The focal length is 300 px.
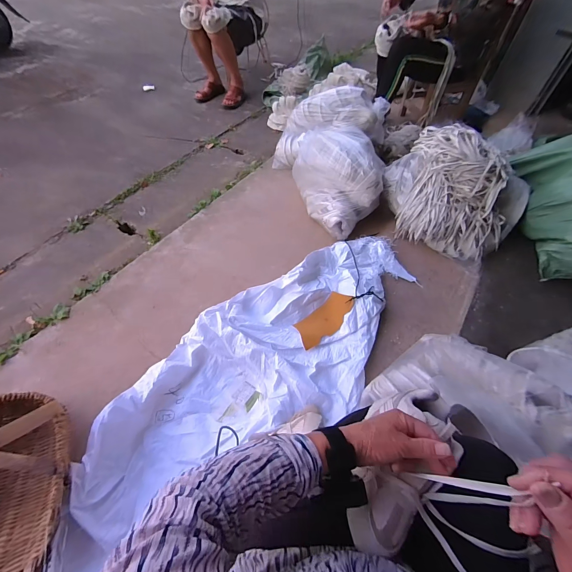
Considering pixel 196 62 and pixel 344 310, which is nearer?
pixel 344 310

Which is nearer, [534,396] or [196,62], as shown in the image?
[534,396]

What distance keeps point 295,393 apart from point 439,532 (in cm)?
51.0

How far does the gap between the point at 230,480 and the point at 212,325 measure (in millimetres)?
683

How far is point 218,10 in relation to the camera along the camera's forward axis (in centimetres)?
178.5

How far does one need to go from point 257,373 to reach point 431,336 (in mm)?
546

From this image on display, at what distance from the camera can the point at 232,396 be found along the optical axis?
892 millimetres

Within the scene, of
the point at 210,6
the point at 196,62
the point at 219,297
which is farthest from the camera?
the point at 196,62

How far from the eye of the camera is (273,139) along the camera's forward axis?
193.1 centimetres

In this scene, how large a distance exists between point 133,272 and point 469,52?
2.046 metres

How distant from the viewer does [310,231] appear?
133.9 cm

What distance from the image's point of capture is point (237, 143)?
192.9cm

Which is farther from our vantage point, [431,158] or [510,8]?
[510,8]

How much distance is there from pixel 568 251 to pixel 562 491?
3.871 ft

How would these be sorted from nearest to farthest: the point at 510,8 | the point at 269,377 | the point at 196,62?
1. the point at 269,377
2. the point at 510,8
3. the point at 196,62

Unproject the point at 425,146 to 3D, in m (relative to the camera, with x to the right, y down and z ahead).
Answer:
(0.587, -0.587, 1.254)

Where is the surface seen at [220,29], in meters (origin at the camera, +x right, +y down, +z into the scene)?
(-0.409, -1.594, 1.856)

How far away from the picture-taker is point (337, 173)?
1.220 meters

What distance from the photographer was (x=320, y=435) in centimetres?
35.8

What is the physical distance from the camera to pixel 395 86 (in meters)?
1.582

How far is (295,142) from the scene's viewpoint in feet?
5.103

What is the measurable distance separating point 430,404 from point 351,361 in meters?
0.433

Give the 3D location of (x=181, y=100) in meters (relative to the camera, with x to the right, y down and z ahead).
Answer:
(-0.812, -1.439, 2.310)
